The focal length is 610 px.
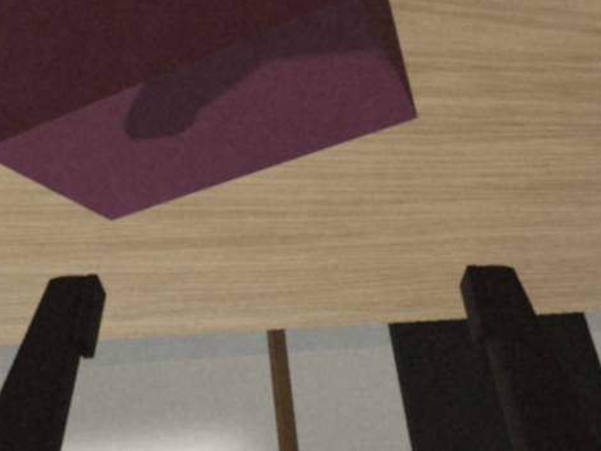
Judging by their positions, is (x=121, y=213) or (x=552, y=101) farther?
(x=552, y=101)

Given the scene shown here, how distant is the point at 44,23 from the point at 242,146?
49 mm

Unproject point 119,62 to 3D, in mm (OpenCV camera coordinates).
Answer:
(-35, -31, 116)

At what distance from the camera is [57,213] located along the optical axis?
10.91 inches

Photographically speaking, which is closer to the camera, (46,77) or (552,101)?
(46,77)

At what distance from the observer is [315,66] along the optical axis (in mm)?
113

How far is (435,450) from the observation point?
1.998m

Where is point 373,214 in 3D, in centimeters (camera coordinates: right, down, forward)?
(3.9, -0.6, 32.2)

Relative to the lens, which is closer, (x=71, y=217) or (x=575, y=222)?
(x=71, y=217)

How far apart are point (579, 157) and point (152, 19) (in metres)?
0.240

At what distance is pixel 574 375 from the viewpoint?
2.243 meters

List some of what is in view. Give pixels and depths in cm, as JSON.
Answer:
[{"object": "block", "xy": [182, 79], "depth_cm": 11.2}]

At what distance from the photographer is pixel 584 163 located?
0.978ft

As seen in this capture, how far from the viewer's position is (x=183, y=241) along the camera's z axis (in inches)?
12.73

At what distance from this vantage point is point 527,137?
0.879 feet

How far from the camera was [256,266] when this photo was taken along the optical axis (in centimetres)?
37.0

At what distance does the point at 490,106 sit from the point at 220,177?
139 mm

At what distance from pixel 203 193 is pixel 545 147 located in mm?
157
